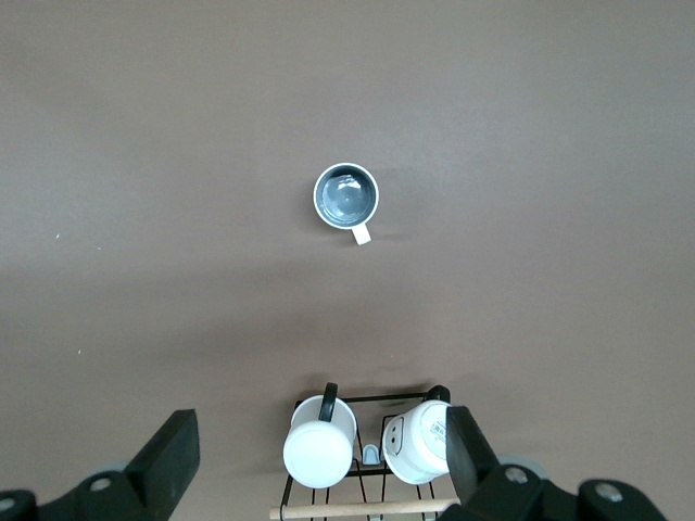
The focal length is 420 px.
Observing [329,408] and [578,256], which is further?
[578,256]

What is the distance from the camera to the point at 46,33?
1.900 feet

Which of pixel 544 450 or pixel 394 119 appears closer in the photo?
pixel 394 119

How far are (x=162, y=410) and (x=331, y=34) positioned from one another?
2.003 ft

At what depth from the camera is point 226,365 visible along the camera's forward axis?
25.09 inches

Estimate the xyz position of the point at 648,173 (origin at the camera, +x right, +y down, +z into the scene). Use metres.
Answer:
(0.420, -0.126, 0.586)

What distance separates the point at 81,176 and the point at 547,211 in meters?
0.673

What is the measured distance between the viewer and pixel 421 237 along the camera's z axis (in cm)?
60.6

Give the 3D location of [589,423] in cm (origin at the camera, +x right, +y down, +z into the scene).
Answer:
(36.5, 24.7, 63.6)

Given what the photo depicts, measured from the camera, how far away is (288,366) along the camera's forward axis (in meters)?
0.636

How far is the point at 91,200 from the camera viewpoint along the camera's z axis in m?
0.609

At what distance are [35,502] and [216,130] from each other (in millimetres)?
557

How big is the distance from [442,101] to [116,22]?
0.463 m

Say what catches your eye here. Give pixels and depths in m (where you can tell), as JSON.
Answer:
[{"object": "cup", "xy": [346, 197], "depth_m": 0.581}, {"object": "black wire rack", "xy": [365, 461]}]

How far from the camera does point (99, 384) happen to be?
646 mm

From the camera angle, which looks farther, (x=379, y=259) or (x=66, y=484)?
(x=66, y=484)

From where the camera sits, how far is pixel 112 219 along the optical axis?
2.007 feet

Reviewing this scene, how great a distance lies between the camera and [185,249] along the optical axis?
0.615m
